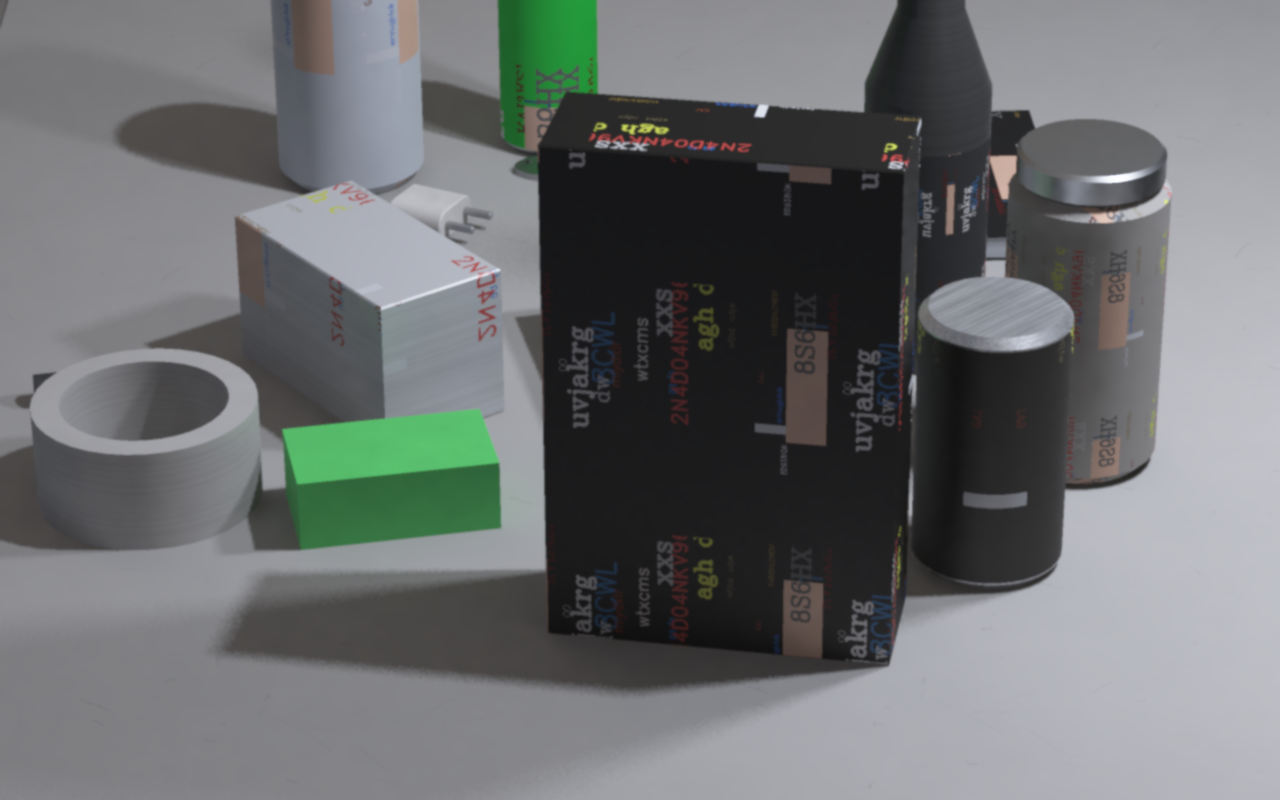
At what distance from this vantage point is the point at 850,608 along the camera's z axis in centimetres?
158.9

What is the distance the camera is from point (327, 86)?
1.979 metres

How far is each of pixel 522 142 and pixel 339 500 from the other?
422mm

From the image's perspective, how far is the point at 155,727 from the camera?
156.0cm

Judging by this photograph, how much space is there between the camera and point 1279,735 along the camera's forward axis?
155.0 centimetres

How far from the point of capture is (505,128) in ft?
6.757

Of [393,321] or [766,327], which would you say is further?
[393,321]

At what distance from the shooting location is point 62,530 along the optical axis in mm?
1699

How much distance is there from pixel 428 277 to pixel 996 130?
0.421 metres

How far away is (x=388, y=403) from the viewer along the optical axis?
1.754 meters

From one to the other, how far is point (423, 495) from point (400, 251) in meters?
0.148

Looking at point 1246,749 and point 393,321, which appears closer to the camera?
point 1246,749

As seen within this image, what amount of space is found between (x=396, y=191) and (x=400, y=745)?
0.535 meters

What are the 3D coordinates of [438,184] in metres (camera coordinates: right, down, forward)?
(-0.107, -0.114, 2.026)

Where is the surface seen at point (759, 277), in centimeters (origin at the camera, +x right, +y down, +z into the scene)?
(4.8, -4.9, 152.5)

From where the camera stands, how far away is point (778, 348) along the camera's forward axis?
5.046 feet

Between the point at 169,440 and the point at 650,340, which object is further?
the point at 169,440

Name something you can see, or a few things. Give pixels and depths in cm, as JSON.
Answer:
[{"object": "jar", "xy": [1104, 274], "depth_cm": 167.9}, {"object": "can", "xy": [991, 431], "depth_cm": 161.3}]
